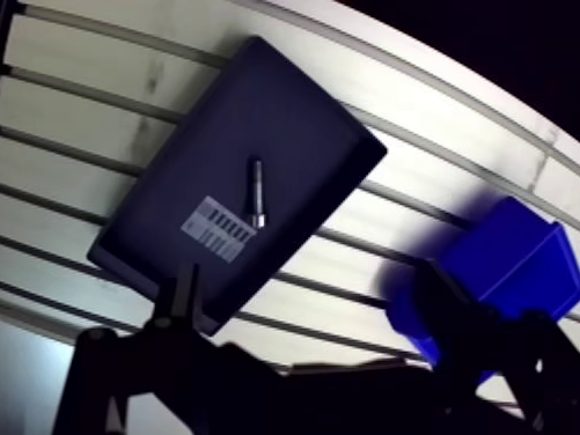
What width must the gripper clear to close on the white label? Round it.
About 5 cm, judging by the image.
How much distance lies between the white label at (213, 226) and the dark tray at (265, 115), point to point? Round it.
Estimated: 10 cm.
